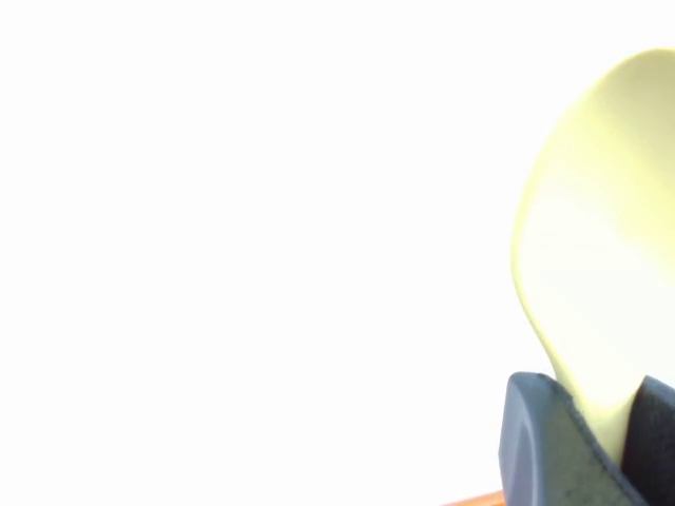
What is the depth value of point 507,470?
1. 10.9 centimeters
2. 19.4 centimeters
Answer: 1
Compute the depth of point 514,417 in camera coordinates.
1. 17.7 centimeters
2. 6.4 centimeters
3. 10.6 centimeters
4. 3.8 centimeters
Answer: 3
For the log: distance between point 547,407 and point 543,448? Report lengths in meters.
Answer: 0.012 meters
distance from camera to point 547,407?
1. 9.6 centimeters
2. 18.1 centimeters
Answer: 1
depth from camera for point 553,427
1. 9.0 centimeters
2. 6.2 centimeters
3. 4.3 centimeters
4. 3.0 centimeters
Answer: 1
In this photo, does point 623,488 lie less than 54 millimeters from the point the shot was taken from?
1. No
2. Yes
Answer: 1
